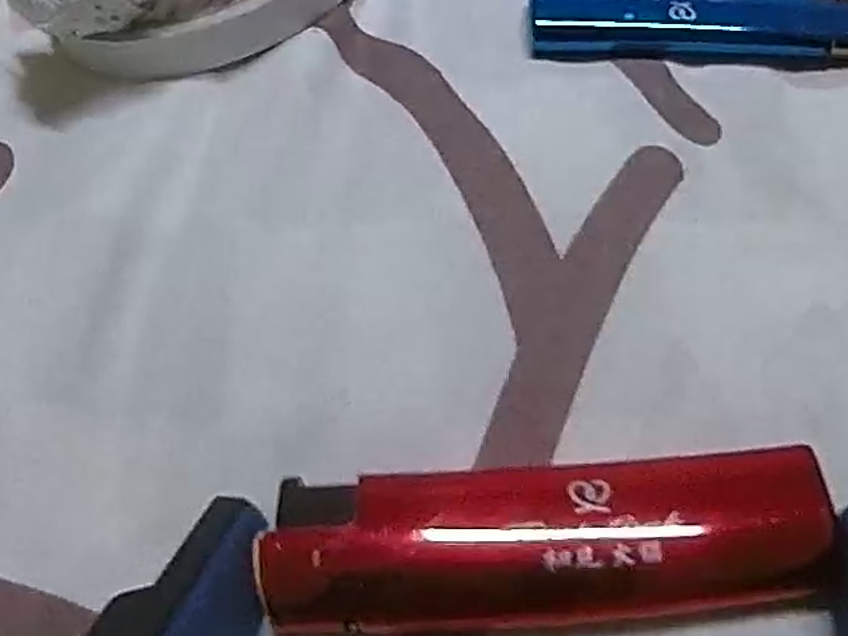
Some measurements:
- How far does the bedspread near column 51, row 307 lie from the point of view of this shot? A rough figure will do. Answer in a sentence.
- The bedspread appears at a camera distance of 5 inches.
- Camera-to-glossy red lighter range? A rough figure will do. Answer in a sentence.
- The z-distance from the camera to the glossy red lighter is 4 inches.
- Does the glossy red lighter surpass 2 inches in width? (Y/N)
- N
